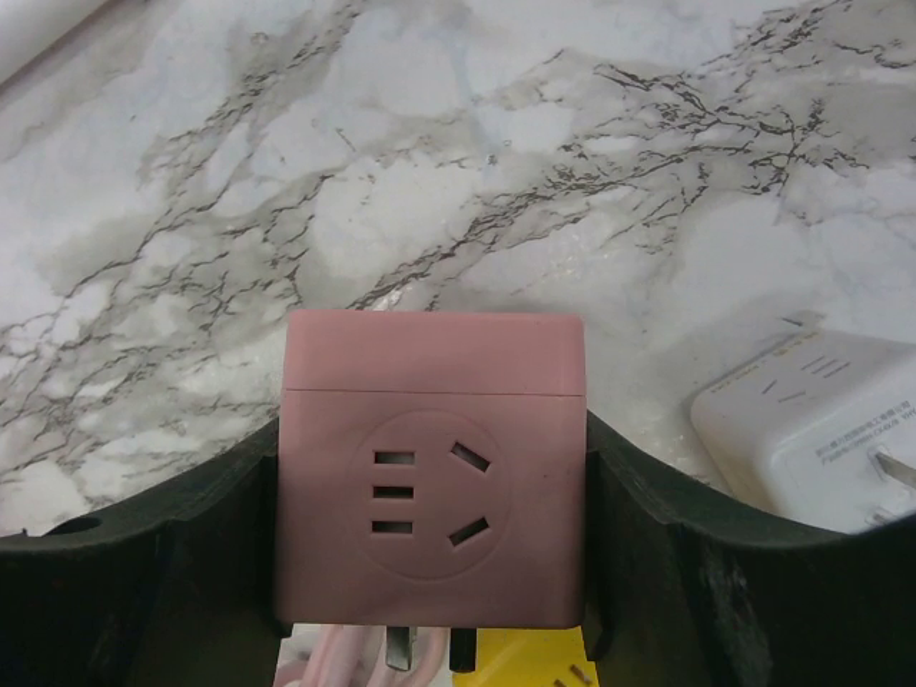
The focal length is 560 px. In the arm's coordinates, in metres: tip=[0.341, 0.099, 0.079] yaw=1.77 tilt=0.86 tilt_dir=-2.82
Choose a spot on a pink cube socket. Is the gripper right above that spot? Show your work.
Pink cube socket: pixel (434, 473)
Where the gripper would land: (438, 420)
Offset right in the picture ≈ 0.008 m
Offset up in the picture ≈ -0.003 m
Picture right, in the arm's axes = (cos(yaw), sin(yaw)) = (cos(1.77), sin(1.77)) = (-0.198, 0.980)
Picture up, in the arm's axes = (-sin(yaw), cos(yaw)) = (-0.980, -0.198)
Move = offset right * picture right + offset up * picture up = 0.008 * (-0.198, 0.980) + (-0.003) * (-0.980, -0.198) = (0.001, 0.008) m
New position = tip + move = (0.341, 0.099) + (0.001, 0.008) = (0.342, 0.107) m
Length of the move = sqrt(0.001^2 + 0.008^2) = 0.008 m
Lined up (within 0.02 m)? 0.008 < 0.02, so yes
